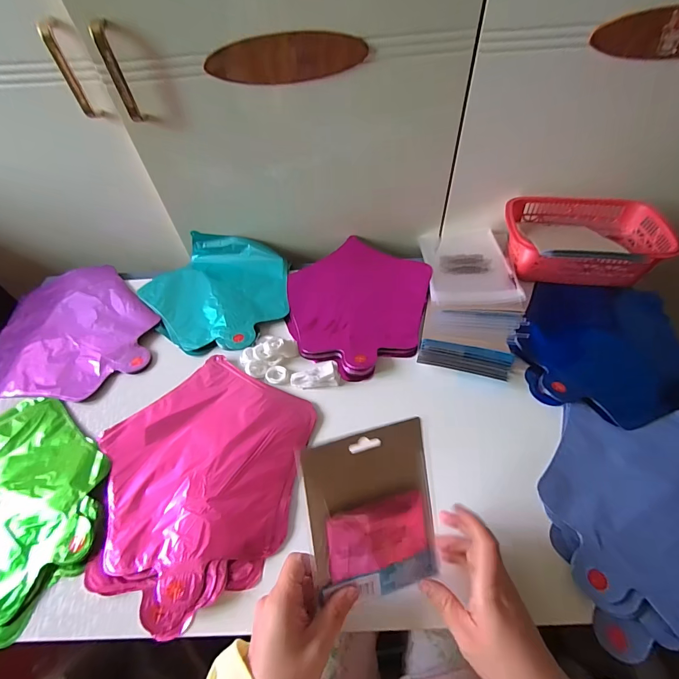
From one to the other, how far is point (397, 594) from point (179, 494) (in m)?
0.244

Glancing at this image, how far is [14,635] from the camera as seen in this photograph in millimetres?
339

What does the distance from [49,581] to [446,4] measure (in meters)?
0.998

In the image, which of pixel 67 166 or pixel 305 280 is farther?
pixel 67 166

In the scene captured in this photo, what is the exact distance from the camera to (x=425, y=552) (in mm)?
333

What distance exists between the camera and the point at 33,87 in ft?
3.267

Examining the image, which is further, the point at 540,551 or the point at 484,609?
the point at 540,551

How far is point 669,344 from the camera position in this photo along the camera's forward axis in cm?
52.4

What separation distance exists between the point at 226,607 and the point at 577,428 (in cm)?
41.7

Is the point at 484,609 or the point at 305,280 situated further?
the point at 305,280

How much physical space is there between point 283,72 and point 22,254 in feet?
2.902

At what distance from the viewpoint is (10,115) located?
0.944 m

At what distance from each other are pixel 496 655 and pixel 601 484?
210 millimetres

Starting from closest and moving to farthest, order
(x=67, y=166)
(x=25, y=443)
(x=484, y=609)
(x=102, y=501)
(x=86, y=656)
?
(x=484, y=609)
(x=102, y=501)
(x=25, y=443)
(x=86, y=656)
(x=67, y=166)

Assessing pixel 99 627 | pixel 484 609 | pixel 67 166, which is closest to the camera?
pixel 484 609

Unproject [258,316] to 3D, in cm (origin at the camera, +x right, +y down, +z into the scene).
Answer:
(-12.1, -3.4, 54.6)

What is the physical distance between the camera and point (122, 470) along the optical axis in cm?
41.9

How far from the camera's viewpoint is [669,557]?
13.34 inches

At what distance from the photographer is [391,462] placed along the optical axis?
31.4 cm

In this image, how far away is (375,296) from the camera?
0.557 meters

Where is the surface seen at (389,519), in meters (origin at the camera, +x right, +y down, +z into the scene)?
(0.043, 0.156, 0.316)

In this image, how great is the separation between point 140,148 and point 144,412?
1.244 ft

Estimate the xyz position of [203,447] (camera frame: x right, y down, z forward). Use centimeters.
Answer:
(-16.0, 12.7, 42.8)
